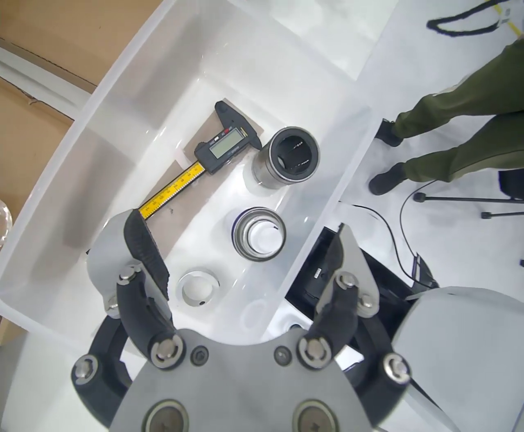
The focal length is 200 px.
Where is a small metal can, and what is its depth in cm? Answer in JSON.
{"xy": [290, 158], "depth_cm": 20.7}
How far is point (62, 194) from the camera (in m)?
0.14
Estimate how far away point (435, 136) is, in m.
1.15
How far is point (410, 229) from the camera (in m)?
1.11
